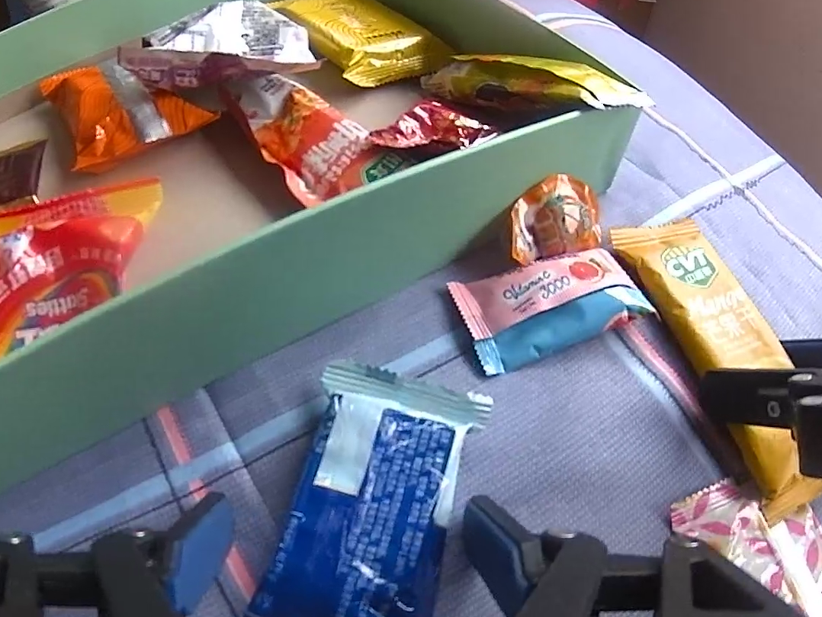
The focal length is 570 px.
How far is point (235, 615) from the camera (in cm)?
14.4
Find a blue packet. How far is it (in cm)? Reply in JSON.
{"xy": [380, 521], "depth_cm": 14.7}
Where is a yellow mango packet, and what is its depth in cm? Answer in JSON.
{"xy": [714, 337], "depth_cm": 17.9}
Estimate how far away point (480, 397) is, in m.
0.174
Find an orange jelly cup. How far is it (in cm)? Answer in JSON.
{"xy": [557, 216], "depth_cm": 20.1}
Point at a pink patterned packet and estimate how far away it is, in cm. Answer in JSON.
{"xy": [776, 552], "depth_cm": 14.0}
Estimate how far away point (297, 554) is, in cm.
14.4
